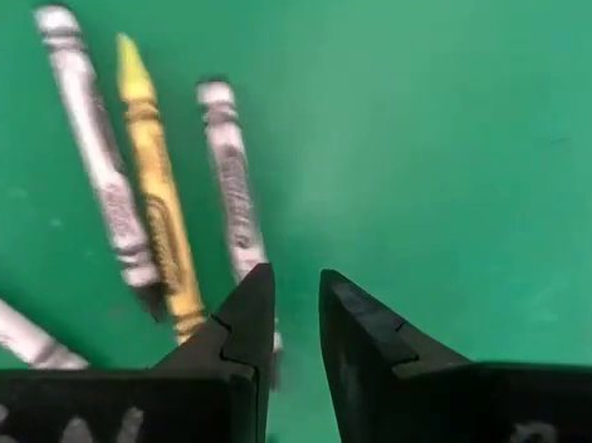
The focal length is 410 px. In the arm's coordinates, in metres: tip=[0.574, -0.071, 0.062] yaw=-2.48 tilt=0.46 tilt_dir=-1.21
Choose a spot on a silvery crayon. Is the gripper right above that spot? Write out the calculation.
Silvery crayon: at (234, 185)
Going straight down, the gripper lands at: (273, 281)
Error right in the picture ≈ -0.014 m
Error up in the picture ≈ 0.029 m
Picture right, in the arm's axes = (cos(yaw), sin(yaw)) = (cos(-2.48), sin(-2.48)) = (-0.789, -0.614)
Picture up, in the arm's axes = (-sin(yaw), cos(yaw)) = (0.614, -0.789)
Move = error right × picture right + error up × picture up = -0.014 × (-0.789, -0.614) + 0.029 × (0.614, -0.789) = (0.029, -0.014) m
Target = tip + move = (0.574, -0.071) + (0.029, -0.014) = (0.603, -0.085) m
Distance to move = √(0.029² + (-0.014)²) = 0.032 m
Lined up (within 0.02 m)? 0.032 ≥ 0.02, so no
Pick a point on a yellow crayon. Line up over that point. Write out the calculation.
Yellow crayon: at (155, 198)
Going straight down, the gripper lands at: (273, 281)
Error right in the picture ≈ -0.037 m
Error up in the picture ≈ 0.025 m
Picture right, in the arm's axes = (cos(yaw), sin(yaw)) = (cos(-2.48), sin(-2.48)) = (-0.789, -0.614)
Picture up, in the arm's axes = (-sin(yaw), cos(yaw)) = (0.614, -0.789)
Move = error right × picture right + error up × picture up = -0.037 × (-0.789, -0.614) + 0.025 × (0.614, -0.789) = (0.045, 0.003) m
Target = tip + move = (0.574, -0.071) + (0.045, 0.003) = (0.619, -0.068) m
Distance to move = √(0.045² + 0.003²) = 0.045 m
Lined up before the move (within 0.02 m)? 0.045 ≥ 0.02, so no
